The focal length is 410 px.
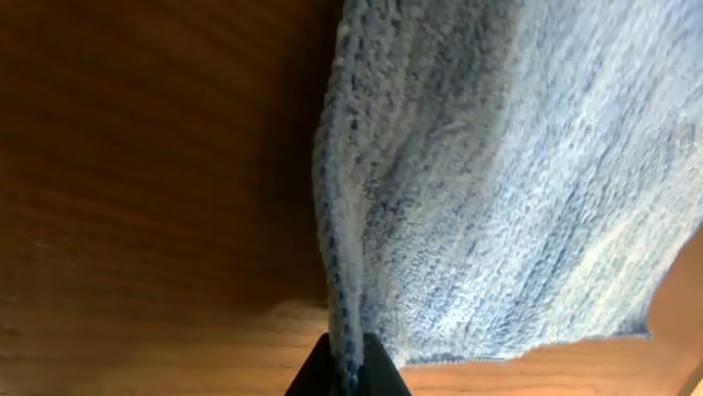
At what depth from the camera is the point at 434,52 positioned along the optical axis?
0.289 ft

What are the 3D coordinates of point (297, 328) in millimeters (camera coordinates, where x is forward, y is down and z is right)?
(100, 32, -13)

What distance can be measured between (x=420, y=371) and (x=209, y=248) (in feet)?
0.33

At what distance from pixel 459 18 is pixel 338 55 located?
0.03m

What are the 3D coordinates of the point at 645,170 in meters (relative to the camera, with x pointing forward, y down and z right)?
(0.182, -0.012, 0.130)

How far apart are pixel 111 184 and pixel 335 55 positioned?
44 millimetres

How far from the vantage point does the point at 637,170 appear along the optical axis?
0.581 feet

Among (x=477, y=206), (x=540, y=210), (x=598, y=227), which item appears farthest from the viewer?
(x=598, y=227)

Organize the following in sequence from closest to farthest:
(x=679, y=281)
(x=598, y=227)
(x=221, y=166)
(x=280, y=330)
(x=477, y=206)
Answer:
(x=221, y=166) < (x=280, y=330) < (x=477, y=206) < (x=598, y=227) < (x=679, y=281)

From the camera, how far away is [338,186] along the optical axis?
8.5 centimetres

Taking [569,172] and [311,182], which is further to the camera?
[569,172]

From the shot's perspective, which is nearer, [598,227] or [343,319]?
[343,319]

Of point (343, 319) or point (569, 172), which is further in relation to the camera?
point (569, 172)

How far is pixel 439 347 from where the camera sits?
5.62 inches

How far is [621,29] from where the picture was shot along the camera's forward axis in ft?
0.42

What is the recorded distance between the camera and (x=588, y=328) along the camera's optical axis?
0.23 metres

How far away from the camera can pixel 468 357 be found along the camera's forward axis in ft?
0.53

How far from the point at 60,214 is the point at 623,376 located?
1.451ft

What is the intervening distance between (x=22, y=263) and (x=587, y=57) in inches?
5.67

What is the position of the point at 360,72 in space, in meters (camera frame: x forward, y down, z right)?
(0.080, -0.024, 0.002)

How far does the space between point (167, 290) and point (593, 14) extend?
0.13 metres

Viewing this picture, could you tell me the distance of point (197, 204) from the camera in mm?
72

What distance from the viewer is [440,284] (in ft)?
0.41
